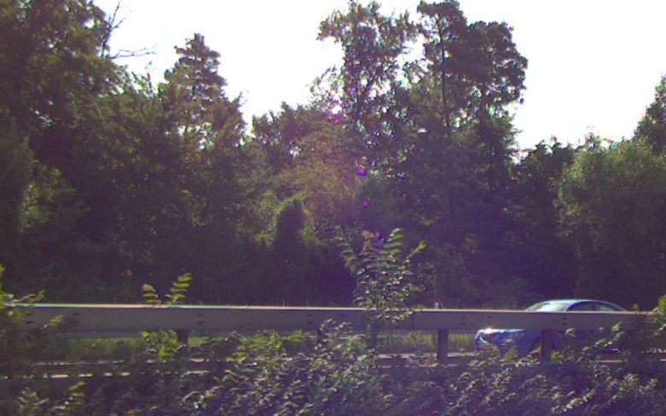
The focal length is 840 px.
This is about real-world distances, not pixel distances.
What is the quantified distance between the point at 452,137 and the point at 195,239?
68.4 ft

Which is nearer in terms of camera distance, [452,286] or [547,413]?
[547,413]

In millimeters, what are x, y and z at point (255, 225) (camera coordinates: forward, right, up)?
(38290, -3425, -803)

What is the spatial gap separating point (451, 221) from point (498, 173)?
6.26 meters

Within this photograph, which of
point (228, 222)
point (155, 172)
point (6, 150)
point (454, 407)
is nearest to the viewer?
point (454, 407)

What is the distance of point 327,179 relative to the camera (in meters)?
37.7

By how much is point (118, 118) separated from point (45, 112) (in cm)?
822

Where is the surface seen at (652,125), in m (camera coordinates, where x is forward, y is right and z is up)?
(42.86, 16.52, 4.09)

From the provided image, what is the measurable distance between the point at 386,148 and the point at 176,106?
14.8 meters

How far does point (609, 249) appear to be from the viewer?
44.0m

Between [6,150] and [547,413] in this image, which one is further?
[6,150]

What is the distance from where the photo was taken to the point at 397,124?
165 ft

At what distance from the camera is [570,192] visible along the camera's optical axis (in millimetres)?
41050

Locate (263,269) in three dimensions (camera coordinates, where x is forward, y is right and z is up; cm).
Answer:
(3541, -288, -250)

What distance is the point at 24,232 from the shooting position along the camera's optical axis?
3181cm

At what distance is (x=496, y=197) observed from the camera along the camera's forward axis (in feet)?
155

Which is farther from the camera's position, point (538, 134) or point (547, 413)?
point (538, 134)

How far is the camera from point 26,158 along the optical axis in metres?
31.2

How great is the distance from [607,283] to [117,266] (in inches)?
955

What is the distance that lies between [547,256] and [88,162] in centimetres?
2379

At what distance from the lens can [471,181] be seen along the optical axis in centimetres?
5161

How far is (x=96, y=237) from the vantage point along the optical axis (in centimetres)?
3732

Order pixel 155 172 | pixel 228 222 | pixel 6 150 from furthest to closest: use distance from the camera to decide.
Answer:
1. pixel 228 222
2. pixel 155 172
3. pixel 6 150
